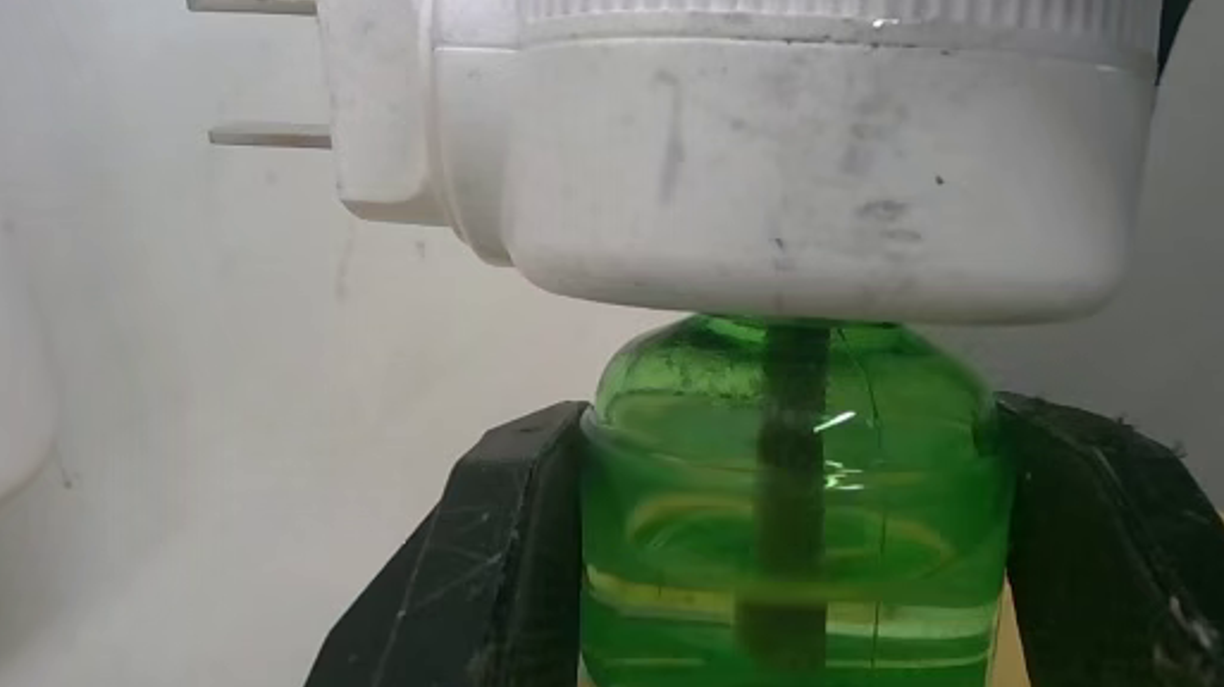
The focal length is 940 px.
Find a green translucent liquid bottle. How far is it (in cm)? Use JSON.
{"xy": [798, 485], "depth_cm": 7.8}
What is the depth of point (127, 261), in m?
0.173
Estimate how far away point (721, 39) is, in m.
0.060
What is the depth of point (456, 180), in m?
0.074
